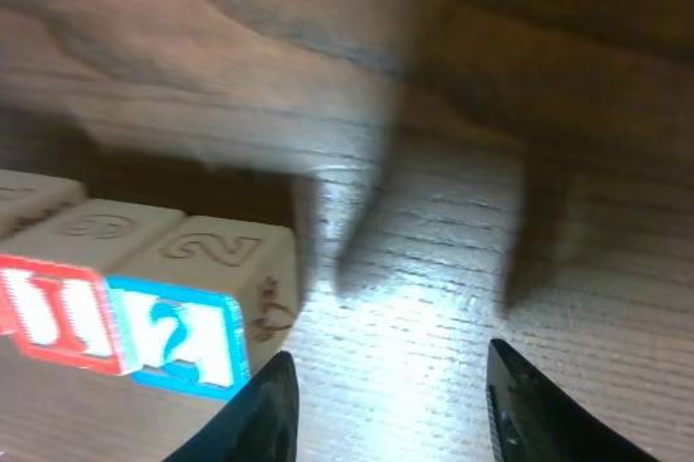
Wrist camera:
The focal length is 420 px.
Operator: In order to align with the wooden block at (19,198), should the arm translate left or right?
Robot: Left, judging by the image.
Operator: Is the red-edged block at (54,294) leftward or rightward of the gripper?
Robot: Left for the red-edged block at (54,294).
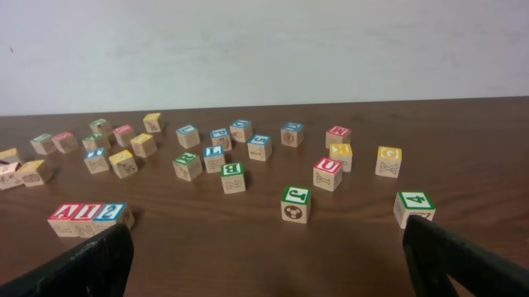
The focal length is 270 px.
Operator: In order to align with the yellow block at (388,153), should the arm translate left or right?
Robot: Right, judging by the image.
Operator: Is the wooden block at (296,196) leftward or rightward of the gripper?
Robot: Right for the wooden block at (296,196).
